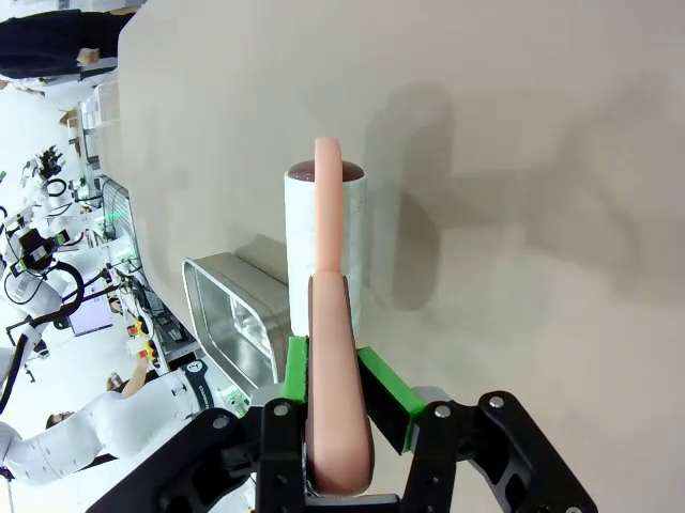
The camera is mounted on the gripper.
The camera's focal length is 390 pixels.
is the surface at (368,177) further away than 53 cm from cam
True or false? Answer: False.
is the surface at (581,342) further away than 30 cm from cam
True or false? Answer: False.
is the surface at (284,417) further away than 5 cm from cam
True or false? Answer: True.
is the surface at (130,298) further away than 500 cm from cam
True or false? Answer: False.
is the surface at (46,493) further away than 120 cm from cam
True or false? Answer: True.
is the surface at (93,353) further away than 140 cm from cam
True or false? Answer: True.
